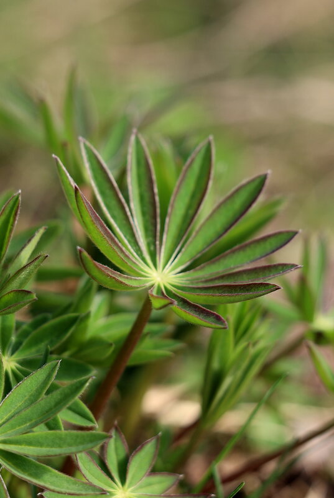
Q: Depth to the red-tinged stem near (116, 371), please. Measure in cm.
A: Close to 21.4 centimetres.
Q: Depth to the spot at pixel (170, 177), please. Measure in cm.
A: Close to 26.6 centimetres.
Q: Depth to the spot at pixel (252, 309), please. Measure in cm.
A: Close to 23.8 centimetres.
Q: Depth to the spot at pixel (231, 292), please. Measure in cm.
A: Close to 19.8 centimetres.
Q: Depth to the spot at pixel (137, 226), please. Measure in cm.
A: Close to 21.8 centimetres.
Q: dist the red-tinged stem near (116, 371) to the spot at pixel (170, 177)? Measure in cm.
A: 7.7 centimetres or so.
